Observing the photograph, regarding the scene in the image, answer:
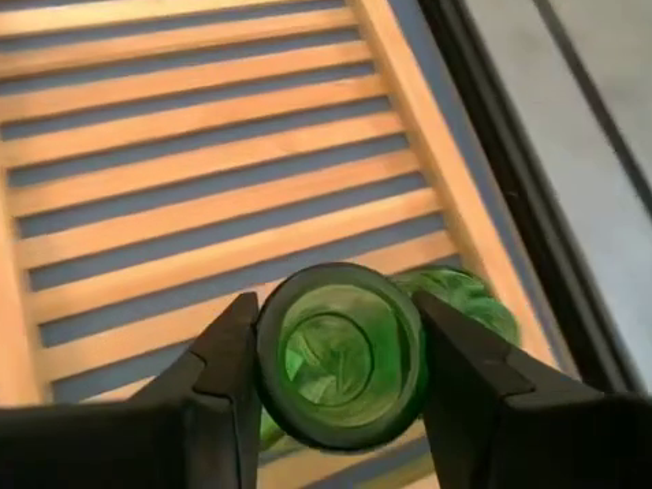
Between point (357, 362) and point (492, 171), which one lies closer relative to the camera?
point (357, 362)

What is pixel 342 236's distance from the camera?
0.25 m

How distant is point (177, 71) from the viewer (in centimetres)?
25.2

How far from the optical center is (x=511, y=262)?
0.27 m

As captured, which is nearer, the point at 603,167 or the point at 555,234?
the point at 555,234

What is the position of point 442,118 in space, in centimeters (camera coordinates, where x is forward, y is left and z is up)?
(27.2, -6.8, 7.5)

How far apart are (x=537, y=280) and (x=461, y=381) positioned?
21.0 cm

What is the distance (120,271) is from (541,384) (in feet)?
0.64

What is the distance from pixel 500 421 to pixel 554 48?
1732 mm

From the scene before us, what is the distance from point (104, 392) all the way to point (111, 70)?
176 mm

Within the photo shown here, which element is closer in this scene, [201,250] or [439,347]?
[439,347]

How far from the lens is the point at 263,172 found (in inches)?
9.77

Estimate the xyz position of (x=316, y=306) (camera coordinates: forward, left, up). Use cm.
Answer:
(9.8, 0.2, -1.4)

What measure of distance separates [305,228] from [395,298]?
0.488 ft

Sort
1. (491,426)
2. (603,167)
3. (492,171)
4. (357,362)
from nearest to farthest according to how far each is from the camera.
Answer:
1. (491,426)
2. (357,362)
3. (492,171)
4. (603,167)

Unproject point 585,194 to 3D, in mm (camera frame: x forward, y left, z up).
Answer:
(1346, -742, 143)

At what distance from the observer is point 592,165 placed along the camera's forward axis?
1.39m

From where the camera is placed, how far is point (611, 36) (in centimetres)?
159.1

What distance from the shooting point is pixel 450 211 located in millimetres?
261

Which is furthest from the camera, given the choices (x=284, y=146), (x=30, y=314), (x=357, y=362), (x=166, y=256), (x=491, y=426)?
(x=284, y=146)

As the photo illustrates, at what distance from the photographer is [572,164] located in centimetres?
136.8

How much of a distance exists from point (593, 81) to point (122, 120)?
1658 millimetres

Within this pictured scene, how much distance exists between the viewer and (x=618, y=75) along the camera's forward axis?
1.53 meters
